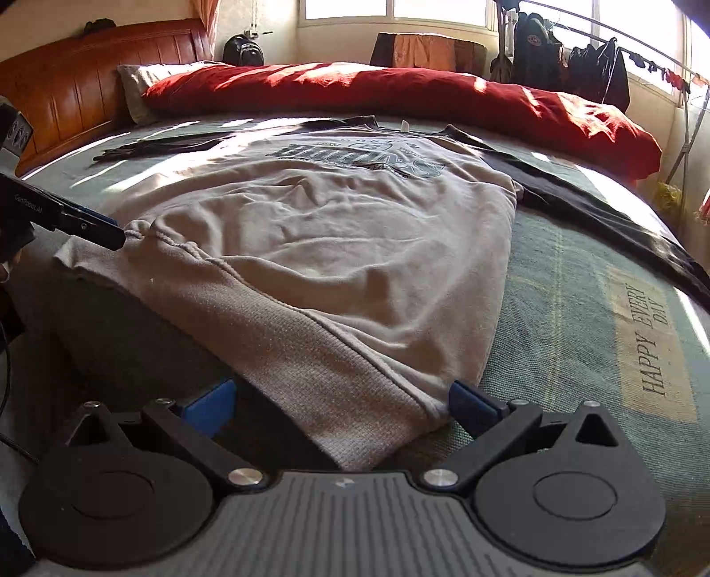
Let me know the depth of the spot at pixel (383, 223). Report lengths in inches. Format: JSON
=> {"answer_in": 10.2}
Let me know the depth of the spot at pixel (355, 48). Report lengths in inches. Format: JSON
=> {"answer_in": 81.1}
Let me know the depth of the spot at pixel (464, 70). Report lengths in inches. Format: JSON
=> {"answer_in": 57.8}
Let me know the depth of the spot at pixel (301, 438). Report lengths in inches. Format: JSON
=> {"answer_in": 5.5}
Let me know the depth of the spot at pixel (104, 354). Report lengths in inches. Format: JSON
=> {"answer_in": 7.3}
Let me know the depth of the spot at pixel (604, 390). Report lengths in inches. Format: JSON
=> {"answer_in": 5.7}
